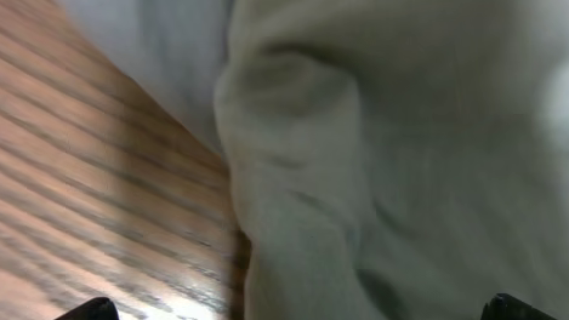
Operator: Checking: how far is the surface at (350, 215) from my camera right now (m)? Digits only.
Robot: 0.151
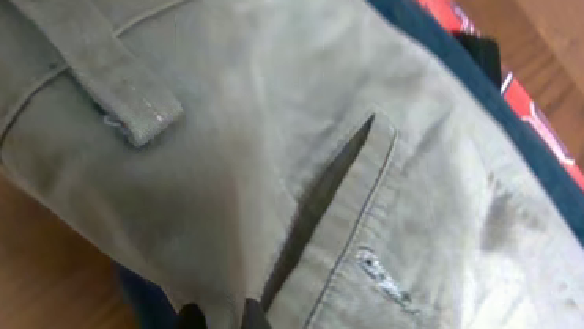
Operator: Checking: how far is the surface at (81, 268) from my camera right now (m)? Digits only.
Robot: 0.223
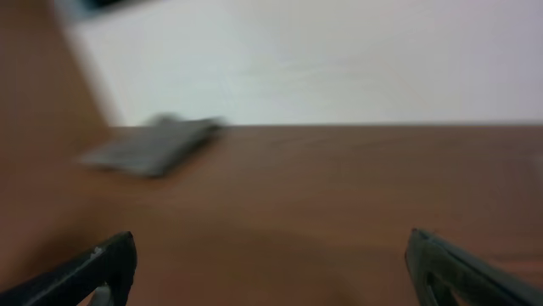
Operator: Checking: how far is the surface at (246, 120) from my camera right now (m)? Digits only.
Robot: 0.749
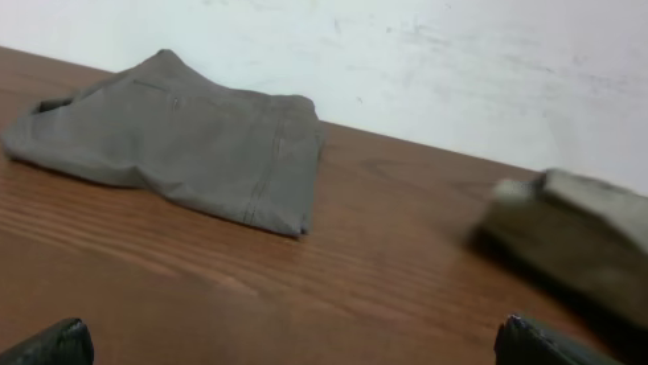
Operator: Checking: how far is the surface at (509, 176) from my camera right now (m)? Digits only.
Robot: 0.595
